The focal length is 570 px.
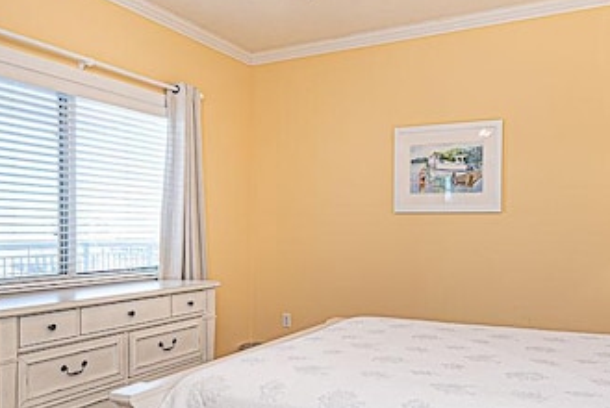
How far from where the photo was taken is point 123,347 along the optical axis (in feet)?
9.73

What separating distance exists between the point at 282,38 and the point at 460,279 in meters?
2.22

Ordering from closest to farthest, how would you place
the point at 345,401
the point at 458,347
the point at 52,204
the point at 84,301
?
the point at 345,401
the point at 458,347
the point at 84,301
the point at 52,204

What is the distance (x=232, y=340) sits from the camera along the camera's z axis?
14.8 ft

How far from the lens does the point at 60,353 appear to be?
2.64m

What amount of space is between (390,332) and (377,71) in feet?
7.45

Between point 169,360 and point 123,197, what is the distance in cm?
109

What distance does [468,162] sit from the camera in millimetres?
3850

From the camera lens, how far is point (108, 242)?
3.60 m

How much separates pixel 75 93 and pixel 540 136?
9.28ft

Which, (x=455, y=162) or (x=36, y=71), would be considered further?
(x=455, y=162)

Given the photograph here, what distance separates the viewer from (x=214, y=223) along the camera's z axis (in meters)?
4.36

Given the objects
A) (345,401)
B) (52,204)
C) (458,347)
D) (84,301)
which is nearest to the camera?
(345,401)

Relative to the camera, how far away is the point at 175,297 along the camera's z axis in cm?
332

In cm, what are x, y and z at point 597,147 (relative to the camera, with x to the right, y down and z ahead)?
(183, -35, 344)

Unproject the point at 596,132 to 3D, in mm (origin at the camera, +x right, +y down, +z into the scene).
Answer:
(1819, -443, 3442)

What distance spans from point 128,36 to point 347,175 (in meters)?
1.76

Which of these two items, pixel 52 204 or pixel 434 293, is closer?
pixel 52 204

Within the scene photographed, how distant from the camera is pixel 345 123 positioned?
4.36 meters

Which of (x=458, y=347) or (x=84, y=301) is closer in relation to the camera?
(x=458, y=347)

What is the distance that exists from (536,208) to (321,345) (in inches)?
79.6

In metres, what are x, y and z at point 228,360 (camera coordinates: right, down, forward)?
(-0.27, 0.57, 2.06)

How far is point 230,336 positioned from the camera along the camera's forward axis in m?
4.48
